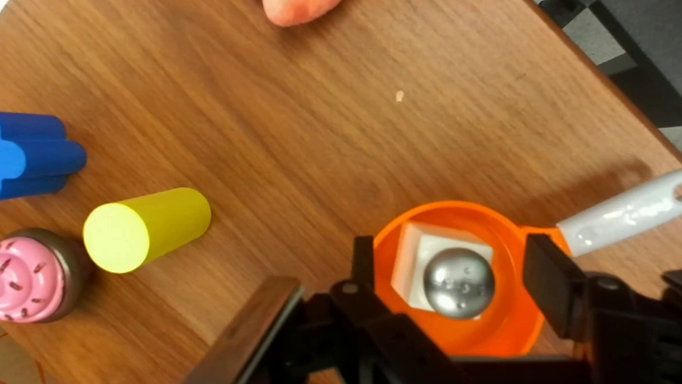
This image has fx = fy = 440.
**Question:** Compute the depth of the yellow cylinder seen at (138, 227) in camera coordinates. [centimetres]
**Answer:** Looks like 18.8 centimetres.

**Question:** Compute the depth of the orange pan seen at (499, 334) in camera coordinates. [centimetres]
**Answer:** Looks like 22.6 centimetres.

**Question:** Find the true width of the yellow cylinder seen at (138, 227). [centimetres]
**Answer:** I'd put it at 2.9 centimetres.

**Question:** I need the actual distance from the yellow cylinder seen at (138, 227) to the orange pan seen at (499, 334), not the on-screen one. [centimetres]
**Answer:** Somewhere around 18.0 centimetres.

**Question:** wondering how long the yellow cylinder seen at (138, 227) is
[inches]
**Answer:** It's about 2.4 inches long.

